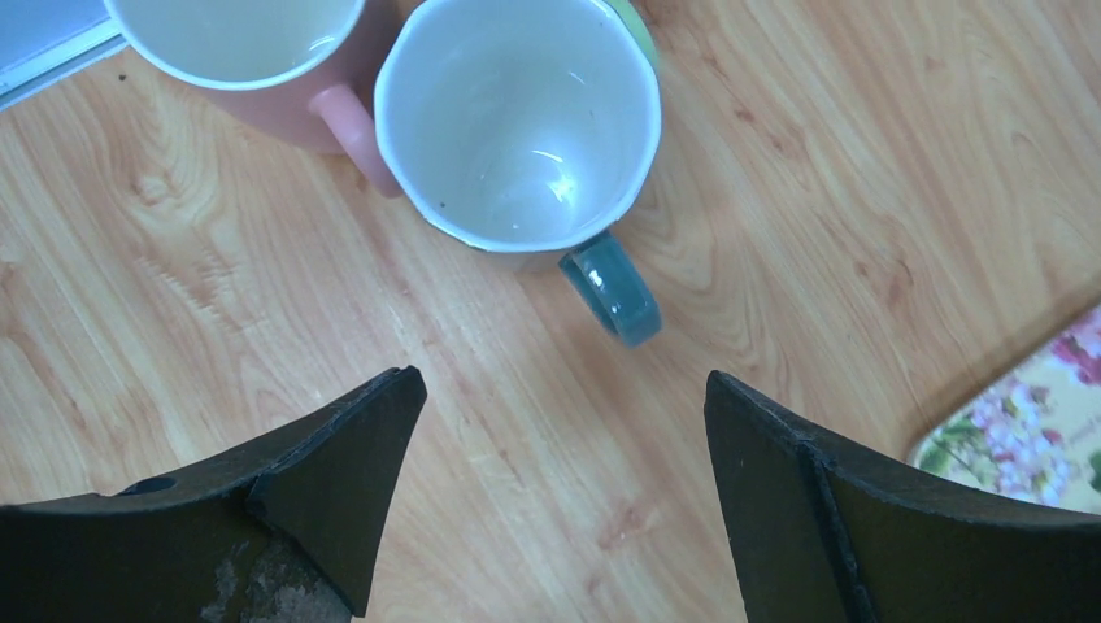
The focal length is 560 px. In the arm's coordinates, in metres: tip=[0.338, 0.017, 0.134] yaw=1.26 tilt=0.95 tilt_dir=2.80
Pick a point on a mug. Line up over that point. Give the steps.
Mug: at (517, 103)
Spot straight below the gripper: (542, 368)
Gap right in the image ≈ -0.014 m
Gap up in the image ≈ 0.103 m
Image right, in the arm's axes = (cos(yaw), sin(yaw)) = (cos(1.26), sin(1.26)) = (0.306, 0.952)
Image up, in the arm's axes = (-sin(yaw), cos(yaw)) = (-0.952, 0.306)
Move = gap right × image right + gap up × image up = -0.014 × (0.306, 0.952) + 0.103 × (-0.952, 0.306) = (-0.102, 0.018) m
Target = tip + move = (0.338, 0.017) + (-0.102, 0.018) = (0.236, 0.035) m
Distance to move = √((-0.102)² + 0.018²) = 0.104 m
Lined up to begin with (within 0.02 m)? 0.104 ≥ 0.02, so no
